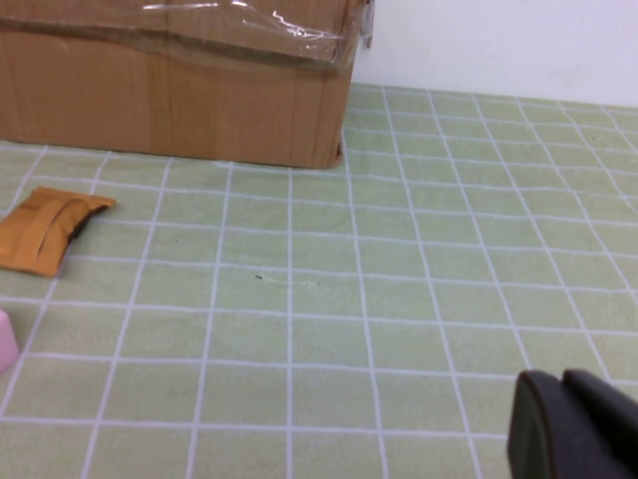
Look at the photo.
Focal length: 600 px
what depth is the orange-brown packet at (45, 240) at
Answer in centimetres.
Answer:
Maybe 37.7 centimetres.
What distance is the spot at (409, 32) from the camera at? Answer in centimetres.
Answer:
Close to 62.0 centimetres.
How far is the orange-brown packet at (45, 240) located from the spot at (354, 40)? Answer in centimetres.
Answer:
24.6 centimetres or so.
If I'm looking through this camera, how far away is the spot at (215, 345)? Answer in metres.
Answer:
I'd say 0.359 metres.
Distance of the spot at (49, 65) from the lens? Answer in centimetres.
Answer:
I'd say 44.4 centimetres.
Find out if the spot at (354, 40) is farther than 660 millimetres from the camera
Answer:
No.
